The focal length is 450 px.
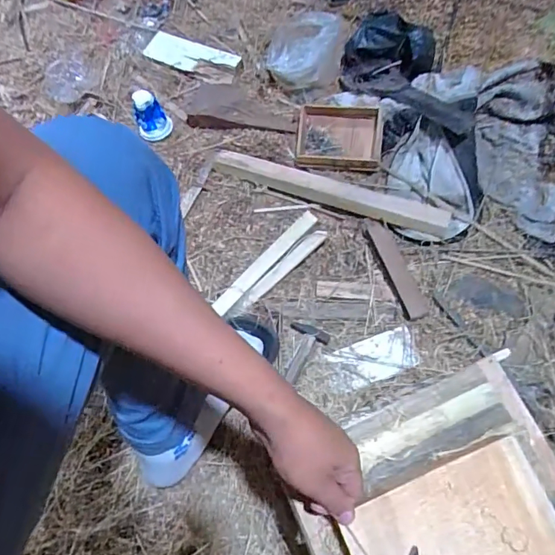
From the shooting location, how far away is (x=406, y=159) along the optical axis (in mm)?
864

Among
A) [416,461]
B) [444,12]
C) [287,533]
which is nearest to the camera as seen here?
[416,461]

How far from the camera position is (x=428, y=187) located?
2.740 feet

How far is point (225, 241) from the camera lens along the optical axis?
860 millimetres

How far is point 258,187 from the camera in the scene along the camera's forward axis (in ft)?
2.90

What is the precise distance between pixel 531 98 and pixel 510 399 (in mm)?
658

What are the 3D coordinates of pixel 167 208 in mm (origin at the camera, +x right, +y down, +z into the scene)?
(-94, -59, 386)

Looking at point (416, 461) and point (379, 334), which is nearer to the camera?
point (416, 461)

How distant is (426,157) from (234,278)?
0.42m

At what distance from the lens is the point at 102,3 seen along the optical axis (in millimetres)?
1070

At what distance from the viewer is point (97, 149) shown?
349mm

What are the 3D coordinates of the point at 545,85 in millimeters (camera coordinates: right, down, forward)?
(519, -373, 879)

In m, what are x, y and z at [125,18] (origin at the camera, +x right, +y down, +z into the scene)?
(-0.364, -0.620, 1.096)

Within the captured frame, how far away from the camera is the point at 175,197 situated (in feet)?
1.25

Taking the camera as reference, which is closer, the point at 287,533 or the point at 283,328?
the point at 287,533

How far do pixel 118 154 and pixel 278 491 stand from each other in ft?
1.65

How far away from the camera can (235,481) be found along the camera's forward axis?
65.8 centimetres

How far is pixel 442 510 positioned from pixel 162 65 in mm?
1000

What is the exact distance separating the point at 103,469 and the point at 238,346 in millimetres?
473

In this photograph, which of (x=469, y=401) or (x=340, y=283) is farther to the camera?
(x=340, y=283)

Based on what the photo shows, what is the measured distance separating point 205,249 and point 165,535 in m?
0.47

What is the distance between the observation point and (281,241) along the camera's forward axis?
0.85m

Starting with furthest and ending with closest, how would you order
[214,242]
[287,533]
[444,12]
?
[444,12]
[214,242]
[287,533]
